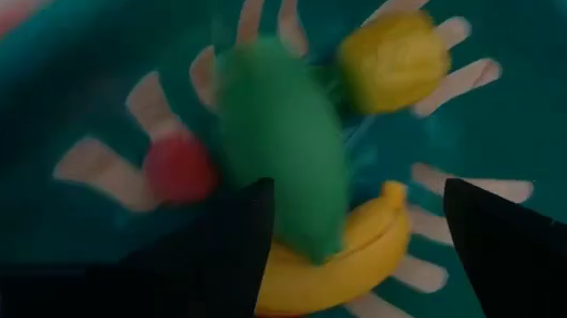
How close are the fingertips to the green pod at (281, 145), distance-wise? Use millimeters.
35
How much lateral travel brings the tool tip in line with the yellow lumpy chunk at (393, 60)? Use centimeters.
right: 1.8
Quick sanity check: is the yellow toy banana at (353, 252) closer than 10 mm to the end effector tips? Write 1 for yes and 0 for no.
0
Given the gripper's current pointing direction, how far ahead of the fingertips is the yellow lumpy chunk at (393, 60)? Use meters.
0.059
